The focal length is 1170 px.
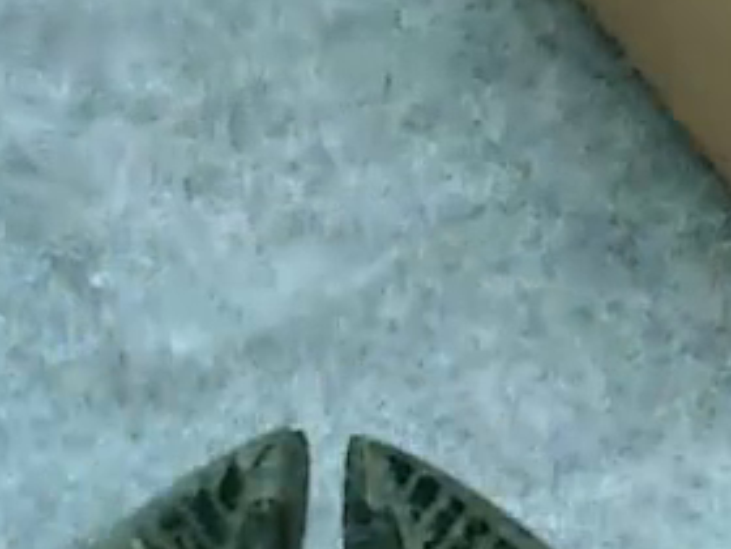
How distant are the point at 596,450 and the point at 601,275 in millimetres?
29

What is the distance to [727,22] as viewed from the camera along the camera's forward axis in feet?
0.553

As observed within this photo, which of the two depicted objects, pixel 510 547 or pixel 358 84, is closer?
pixel 510 547

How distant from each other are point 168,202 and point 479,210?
0.051m

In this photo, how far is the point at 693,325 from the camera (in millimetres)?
186

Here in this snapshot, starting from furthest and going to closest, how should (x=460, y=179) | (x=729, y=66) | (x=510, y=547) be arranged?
(x=460, y=179)
(x=729, y=66)
(x=510, y=547)

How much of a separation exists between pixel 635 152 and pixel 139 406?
0.091m

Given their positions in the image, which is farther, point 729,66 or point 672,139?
point 672,139

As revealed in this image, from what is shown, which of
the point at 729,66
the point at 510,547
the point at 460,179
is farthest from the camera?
the point at 460,179

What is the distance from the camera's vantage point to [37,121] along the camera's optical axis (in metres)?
0.196

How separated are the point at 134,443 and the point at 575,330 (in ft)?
0.230

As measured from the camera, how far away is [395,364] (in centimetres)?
18.3

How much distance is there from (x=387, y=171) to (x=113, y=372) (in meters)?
0.054

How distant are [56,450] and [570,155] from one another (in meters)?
0.095

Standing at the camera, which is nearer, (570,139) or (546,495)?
(546,495)

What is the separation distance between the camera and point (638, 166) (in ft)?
0.645

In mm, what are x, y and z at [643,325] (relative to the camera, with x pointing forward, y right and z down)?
(186, 44, 8)

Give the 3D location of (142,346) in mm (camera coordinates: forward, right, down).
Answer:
(183, -34, 11)

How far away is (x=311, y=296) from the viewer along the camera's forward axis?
186mm

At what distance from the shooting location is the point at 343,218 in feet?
0.628

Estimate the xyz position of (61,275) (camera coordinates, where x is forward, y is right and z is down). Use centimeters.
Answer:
(18.7, -4.8, 0.0)

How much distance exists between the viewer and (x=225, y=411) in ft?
0.588

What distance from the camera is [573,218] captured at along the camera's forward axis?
0.193 meters
